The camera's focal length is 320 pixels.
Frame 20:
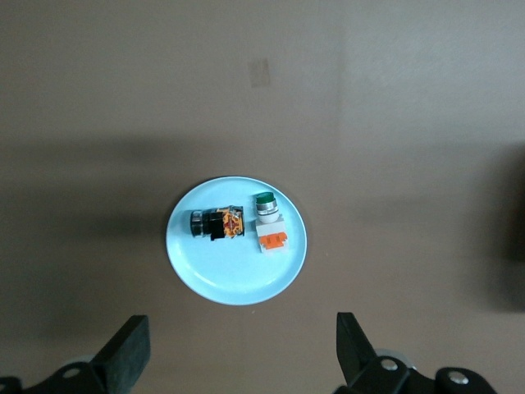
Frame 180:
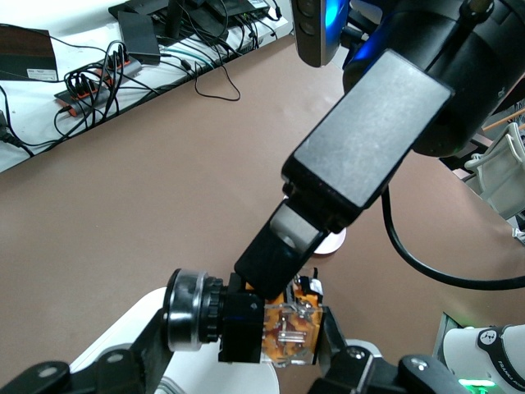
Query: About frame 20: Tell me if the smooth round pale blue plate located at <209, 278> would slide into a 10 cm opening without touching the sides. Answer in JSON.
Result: {"answer": false}
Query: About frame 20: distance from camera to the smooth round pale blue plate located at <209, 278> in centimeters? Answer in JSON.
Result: {"answer_cm": 44.7}
